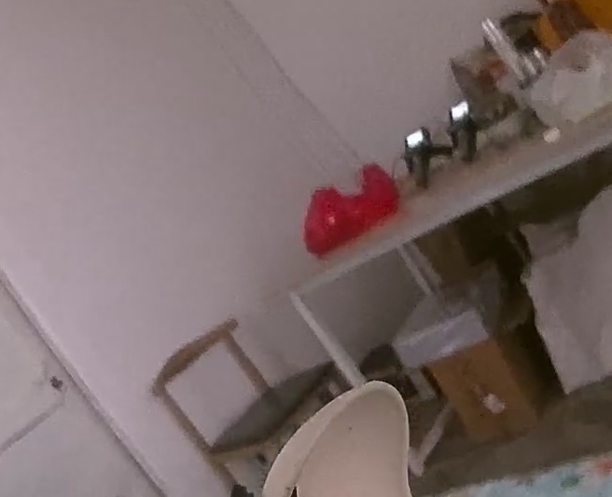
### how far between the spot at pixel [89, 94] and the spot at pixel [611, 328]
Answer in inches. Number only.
80.5

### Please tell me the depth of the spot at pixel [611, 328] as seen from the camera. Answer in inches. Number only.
55.8

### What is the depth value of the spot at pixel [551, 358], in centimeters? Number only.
147.7

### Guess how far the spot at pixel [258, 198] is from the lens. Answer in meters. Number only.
2.410

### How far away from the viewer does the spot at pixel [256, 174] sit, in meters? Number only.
2.448

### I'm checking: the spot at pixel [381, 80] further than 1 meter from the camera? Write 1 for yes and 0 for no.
1

